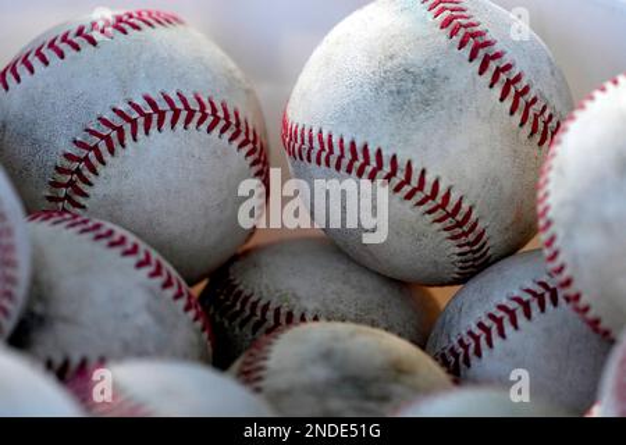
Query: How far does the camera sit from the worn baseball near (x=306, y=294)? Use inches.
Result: 19.0 in.
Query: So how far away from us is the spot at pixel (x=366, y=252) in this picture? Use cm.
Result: 47.7 cm.
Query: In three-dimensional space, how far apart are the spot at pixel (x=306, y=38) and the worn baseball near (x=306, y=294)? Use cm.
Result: 11.9 cm.
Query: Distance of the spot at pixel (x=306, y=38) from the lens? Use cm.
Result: 56.5 cm.
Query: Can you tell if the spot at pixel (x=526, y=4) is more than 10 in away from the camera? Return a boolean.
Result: True
